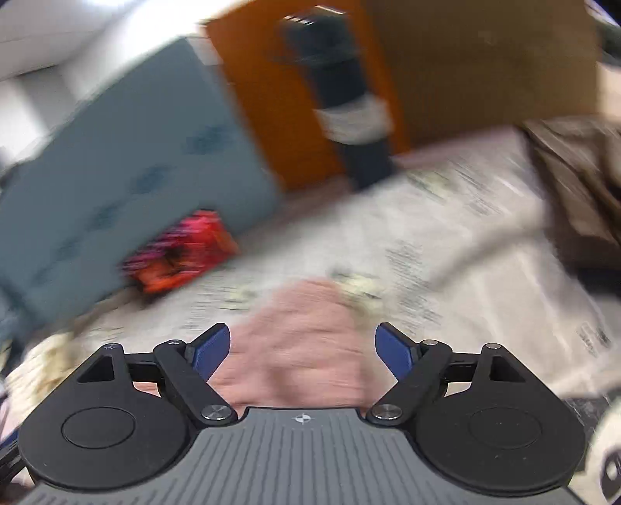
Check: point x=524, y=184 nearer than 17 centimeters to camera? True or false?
false
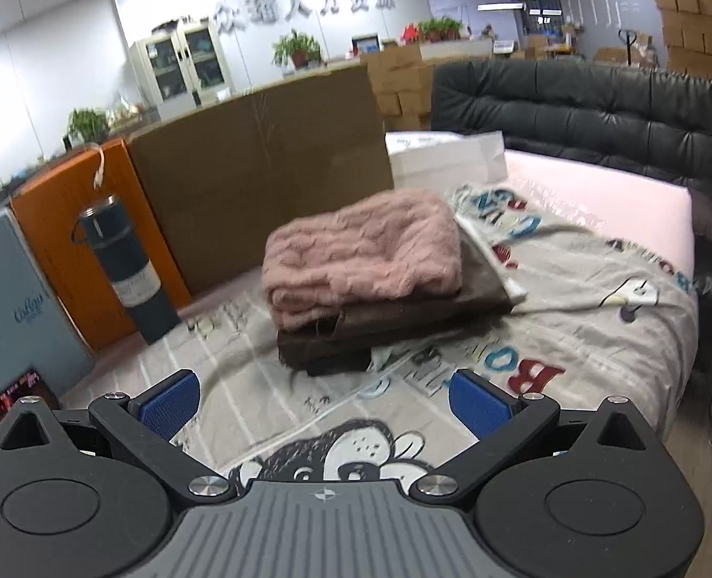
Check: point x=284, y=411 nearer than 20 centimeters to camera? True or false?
false
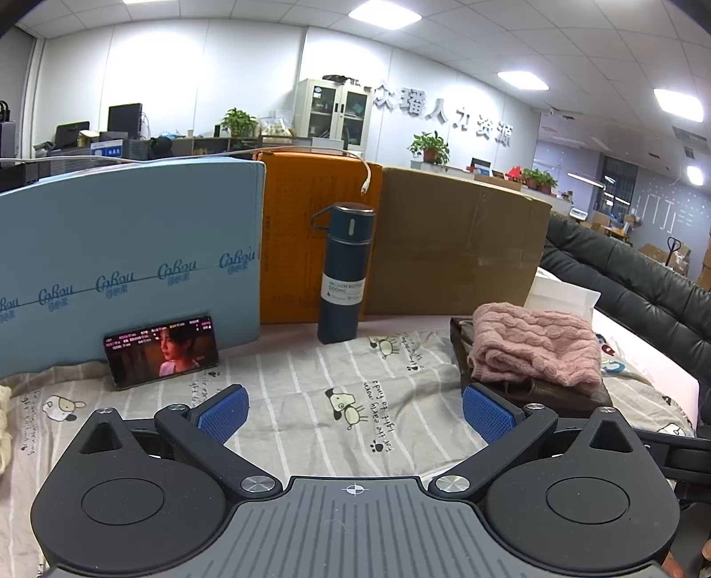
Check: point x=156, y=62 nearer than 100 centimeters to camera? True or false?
false
